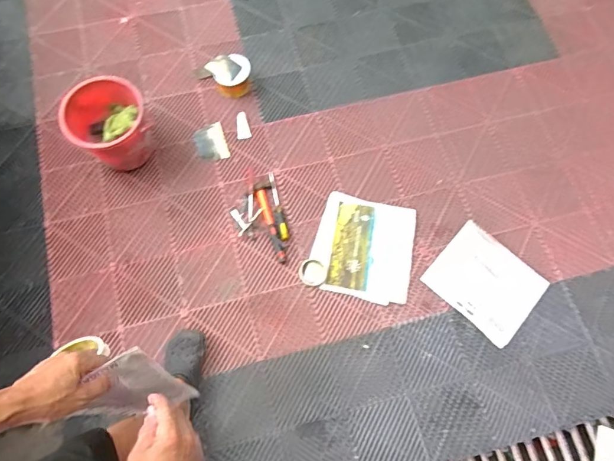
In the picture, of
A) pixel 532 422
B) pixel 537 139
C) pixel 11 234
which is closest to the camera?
pixel 532 422

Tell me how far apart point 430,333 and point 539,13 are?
4.617ft

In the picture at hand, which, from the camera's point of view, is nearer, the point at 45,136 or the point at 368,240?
the point at 368,240

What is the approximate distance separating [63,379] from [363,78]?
1.426m

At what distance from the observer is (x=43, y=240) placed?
52.97 inches

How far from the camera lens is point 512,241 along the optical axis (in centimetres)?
140.6

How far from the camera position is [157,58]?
157.6 cm

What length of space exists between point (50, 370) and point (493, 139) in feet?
4.930

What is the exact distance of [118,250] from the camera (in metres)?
1.335

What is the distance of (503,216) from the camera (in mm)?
1422

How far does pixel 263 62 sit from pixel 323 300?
941 millimetres

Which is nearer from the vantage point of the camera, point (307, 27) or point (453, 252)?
point (453, 252)

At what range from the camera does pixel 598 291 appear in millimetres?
1384

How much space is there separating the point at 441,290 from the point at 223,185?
0.804 meters

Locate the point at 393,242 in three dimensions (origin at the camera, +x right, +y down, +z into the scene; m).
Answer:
(0.282, 0.038, 1.352)

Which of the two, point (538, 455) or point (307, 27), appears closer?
point (538, 455)

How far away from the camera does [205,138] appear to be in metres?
1.447

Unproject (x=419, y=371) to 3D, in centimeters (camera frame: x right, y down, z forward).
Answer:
(33.8, 42.6, 125.8)

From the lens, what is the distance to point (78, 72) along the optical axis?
1.598 meters

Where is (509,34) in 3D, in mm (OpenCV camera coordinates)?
(804, -784, 1654)

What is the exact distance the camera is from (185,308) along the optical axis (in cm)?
127.3

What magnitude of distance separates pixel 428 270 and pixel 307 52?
93.9 cm

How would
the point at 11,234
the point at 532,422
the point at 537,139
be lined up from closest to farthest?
the point at 532,422 < the point at 11,234 < the point at 537,139
